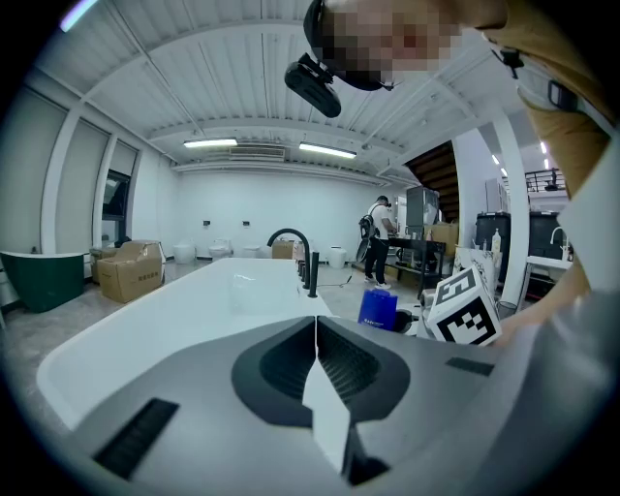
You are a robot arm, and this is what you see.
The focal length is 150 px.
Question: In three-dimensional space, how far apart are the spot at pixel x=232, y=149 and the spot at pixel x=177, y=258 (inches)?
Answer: 111.6in

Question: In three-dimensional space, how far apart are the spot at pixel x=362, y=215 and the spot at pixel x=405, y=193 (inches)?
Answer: 78.9in

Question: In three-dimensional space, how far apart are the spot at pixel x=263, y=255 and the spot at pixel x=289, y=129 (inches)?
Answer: 115.2in

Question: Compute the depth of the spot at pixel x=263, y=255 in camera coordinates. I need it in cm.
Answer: 373.0cm

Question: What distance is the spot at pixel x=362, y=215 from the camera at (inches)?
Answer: 165.2in

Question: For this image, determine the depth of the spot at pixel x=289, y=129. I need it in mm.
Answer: 2142mm

